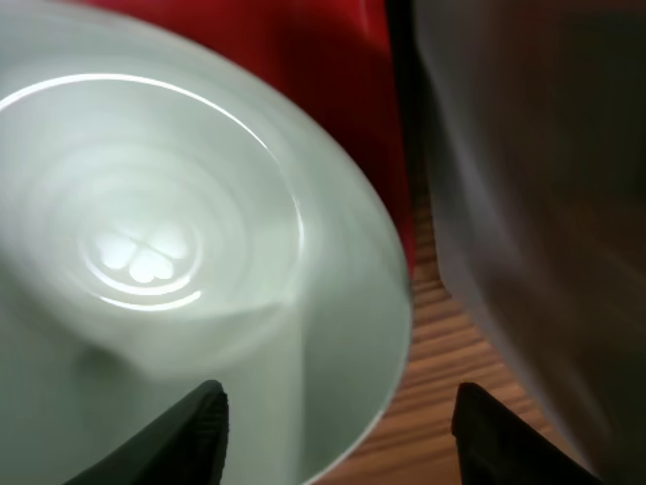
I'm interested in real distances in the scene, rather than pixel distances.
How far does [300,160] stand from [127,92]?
0.040m

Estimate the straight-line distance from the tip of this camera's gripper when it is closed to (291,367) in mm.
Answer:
29

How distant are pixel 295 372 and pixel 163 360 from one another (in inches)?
1.58

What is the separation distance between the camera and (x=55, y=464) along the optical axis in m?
0.111

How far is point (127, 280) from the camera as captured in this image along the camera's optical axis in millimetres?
120

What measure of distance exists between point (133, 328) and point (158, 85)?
0.223 feet

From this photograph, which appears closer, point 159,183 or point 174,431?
point 174,431

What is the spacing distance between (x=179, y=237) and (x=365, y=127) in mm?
56

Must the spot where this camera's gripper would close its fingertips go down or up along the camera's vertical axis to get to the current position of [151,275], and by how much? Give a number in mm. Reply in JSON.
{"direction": "up", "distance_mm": 26}

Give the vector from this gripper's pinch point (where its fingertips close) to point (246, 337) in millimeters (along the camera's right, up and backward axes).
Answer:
(-26, 7, -34)

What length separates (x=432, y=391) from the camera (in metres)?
0.174

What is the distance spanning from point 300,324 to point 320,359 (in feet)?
0.042

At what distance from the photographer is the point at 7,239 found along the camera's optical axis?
108mm

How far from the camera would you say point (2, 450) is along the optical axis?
0.344 ft

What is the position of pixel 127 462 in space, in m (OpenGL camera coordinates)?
(-0.027, -0.030, -0.061)

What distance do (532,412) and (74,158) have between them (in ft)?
0.656

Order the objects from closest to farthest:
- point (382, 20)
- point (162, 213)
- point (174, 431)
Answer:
point (174, 431)
point (382, 20)
point (162, 213)

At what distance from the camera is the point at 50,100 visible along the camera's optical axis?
9.3 cm

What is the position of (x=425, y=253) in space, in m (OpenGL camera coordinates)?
(0.032, -0.004, -0.136)

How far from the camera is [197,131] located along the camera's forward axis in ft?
0.336

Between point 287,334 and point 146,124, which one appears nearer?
point 146,124

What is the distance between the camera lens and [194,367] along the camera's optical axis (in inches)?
5.13

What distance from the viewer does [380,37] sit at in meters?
0.092

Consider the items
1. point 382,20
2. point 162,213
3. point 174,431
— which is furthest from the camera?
point 162,213

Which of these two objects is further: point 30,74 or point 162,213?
point 162,213

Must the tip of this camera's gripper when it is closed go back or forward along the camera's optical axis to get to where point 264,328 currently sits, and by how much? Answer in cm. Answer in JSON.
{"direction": "forward", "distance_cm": 3.3}

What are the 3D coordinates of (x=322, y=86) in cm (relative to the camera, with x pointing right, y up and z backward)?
(0.0, 3.6, -10.0)
